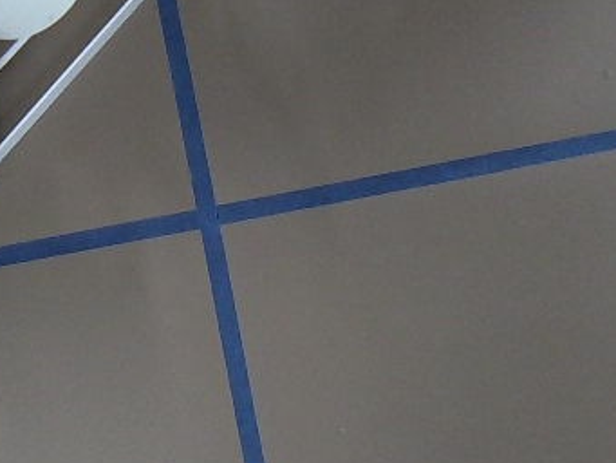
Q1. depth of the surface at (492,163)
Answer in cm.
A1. 42.6 cm

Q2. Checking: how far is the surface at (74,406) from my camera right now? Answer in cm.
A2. 41.0 cm

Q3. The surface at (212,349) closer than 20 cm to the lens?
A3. no

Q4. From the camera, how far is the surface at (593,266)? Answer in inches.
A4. 16.8 in

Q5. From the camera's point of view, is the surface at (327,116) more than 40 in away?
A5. no

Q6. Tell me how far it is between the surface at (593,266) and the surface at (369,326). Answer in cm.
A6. 11.4 cm

